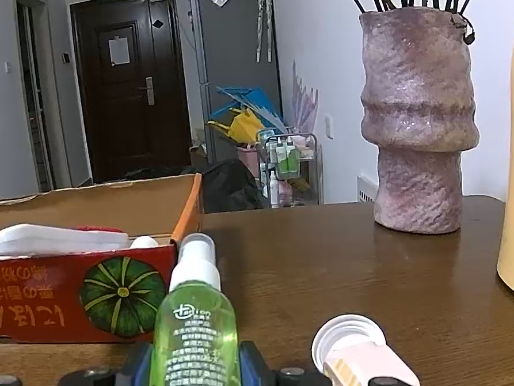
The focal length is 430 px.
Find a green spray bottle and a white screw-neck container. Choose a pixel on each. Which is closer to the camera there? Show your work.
Green spray bottle: pixel (194, 354), depth ~ 12.4 cm
White screw-neck container: pixel (358, 354), depth ~ 18.3 cm
Depths: 12.4 < 18.3
Closer: green spray bottle
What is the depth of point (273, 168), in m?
1.87
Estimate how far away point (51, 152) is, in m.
3.74
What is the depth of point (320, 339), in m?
0.23
